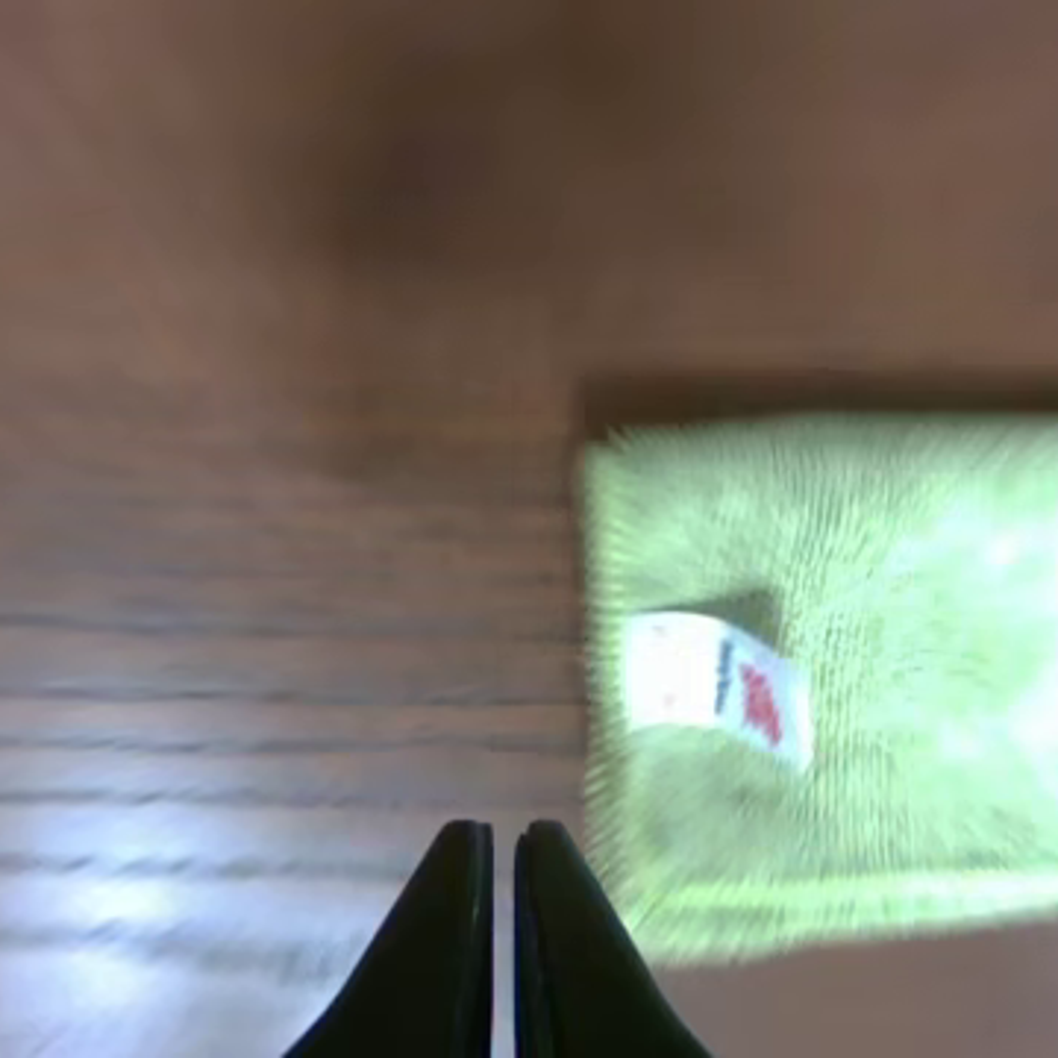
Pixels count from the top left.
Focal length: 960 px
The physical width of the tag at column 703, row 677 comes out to 20 millimetres.
